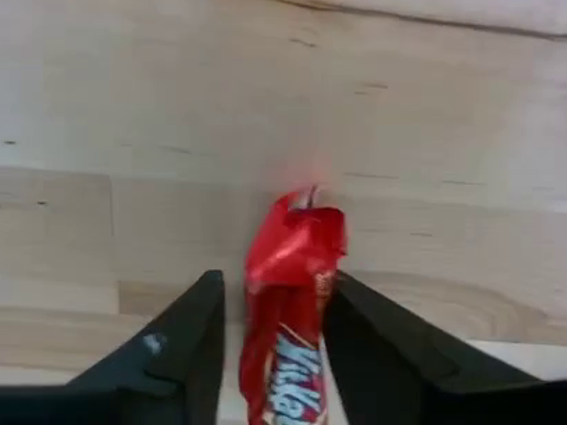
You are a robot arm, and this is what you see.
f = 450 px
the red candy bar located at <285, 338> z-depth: 99 mm
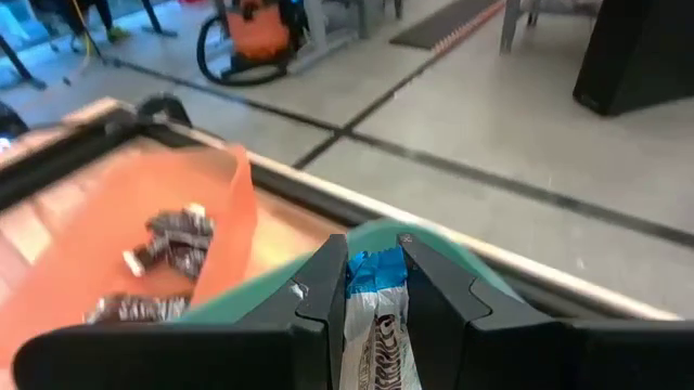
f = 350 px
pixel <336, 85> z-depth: 2503 mm
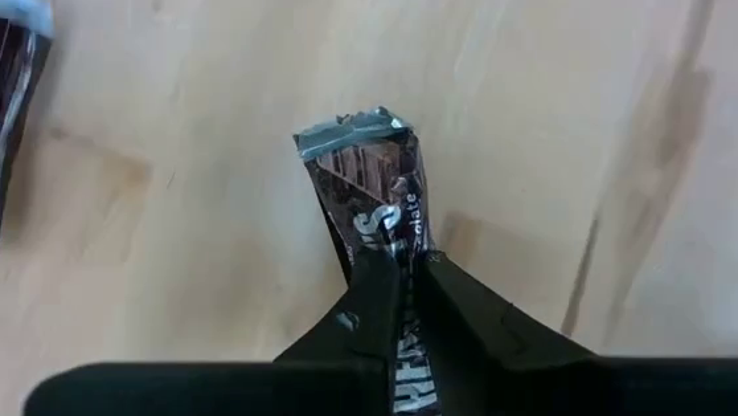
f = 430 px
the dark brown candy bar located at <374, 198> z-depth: 106 mm
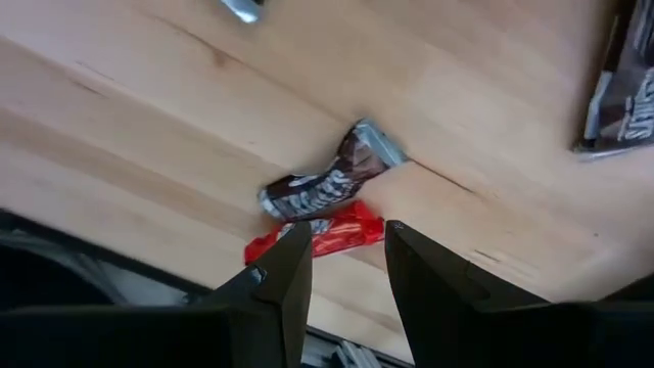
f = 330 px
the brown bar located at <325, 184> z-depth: 162 mm
